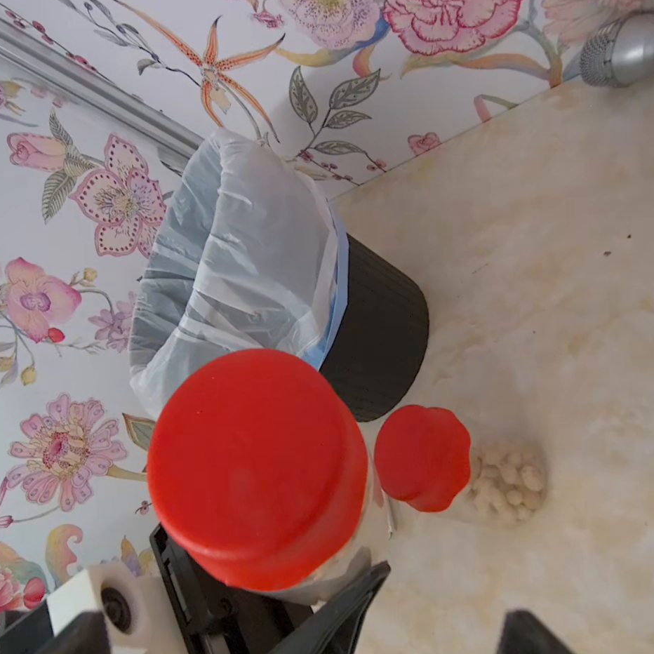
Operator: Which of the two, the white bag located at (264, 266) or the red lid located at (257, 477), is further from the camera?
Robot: the white bag
